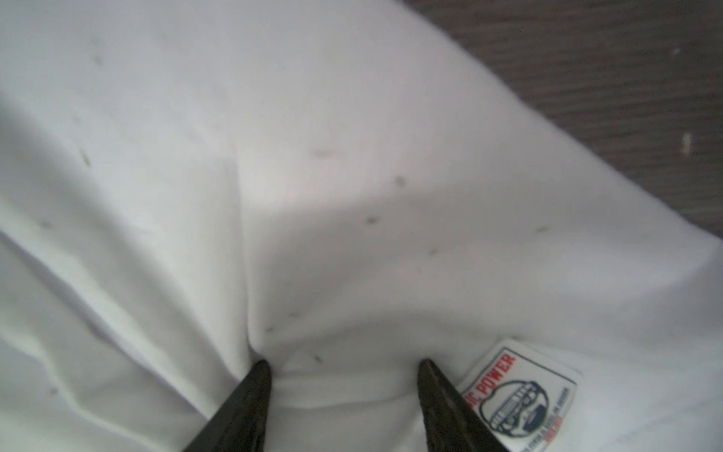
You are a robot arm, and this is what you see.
the sewn label near (520, 395) side relative to gripper (left/right): right
